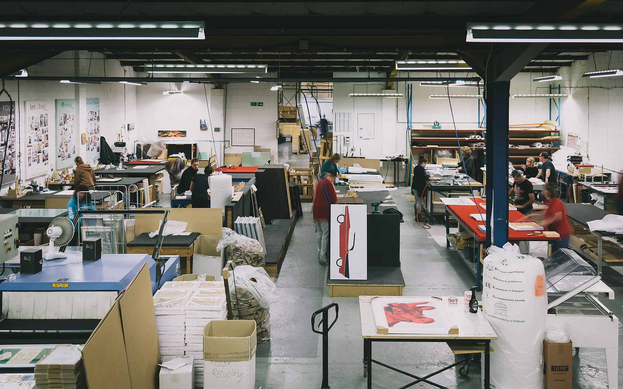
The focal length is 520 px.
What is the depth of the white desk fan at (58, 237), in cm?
455.9
